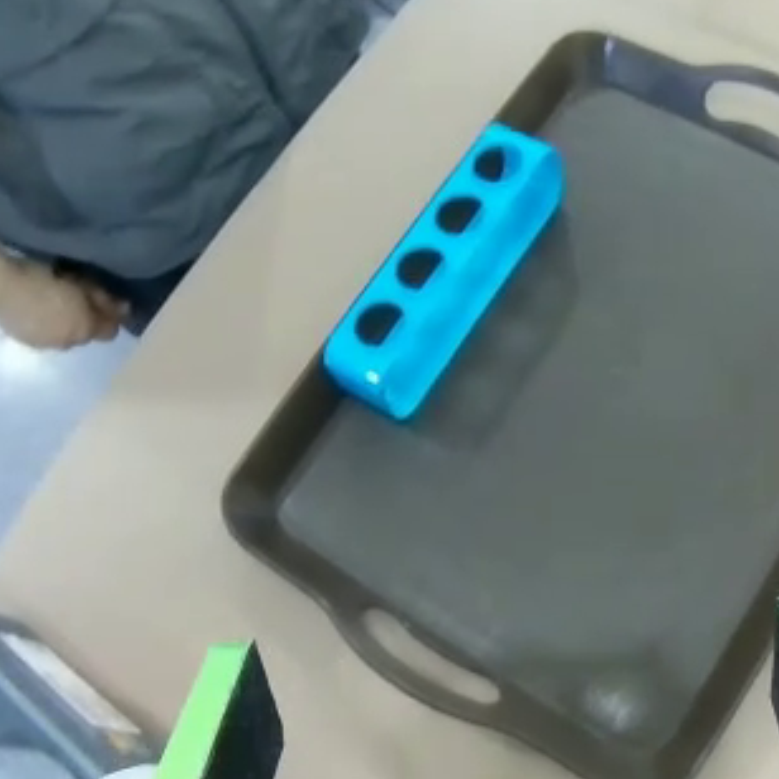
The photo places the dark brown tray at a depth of 0.485 m.
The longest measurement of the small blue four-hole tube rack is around 0.174 m.
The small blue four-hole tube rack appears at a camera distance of 0.478 m.
